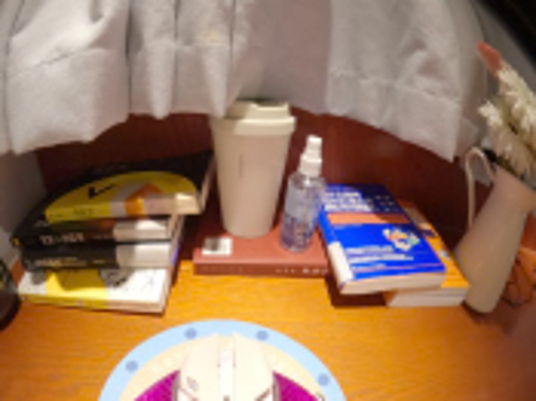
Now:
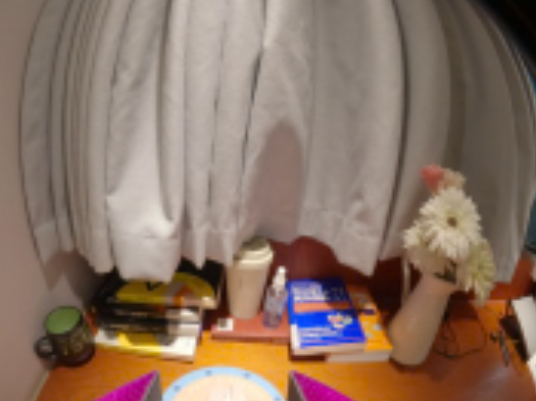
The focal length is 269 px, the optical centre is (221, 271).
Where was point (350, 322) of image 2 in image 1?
[417, 242]
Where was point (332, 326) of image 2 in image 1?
[394, 245]
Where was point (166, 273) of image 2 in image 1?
[84, 118]
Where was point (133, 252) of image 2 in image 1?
[30, 95]
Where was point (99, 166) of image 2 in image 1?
[11, 7]
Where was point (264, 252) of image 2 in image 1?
[281, 111]
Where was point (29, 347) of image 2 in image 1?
out of view
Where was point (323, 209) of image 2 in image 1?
[359, 75]
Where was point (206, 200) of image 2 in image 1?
[173, 1]
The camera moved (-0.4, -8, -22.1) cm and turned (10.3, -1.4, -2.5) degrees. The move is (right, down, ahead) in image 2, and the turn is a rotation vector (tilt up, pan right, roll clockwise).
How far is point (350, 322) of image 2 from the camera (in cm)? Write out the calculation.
Match in image 1: (417, 242)
Lens distortion: too large to triangulate
Depth by eye ≈ 48.5 cm
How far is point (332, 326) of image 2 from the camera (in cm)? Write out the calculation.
Match in image 1: (394, 245)
Lens distortion: too large to triangulate
Depth by eye ≈ 48.6 cm
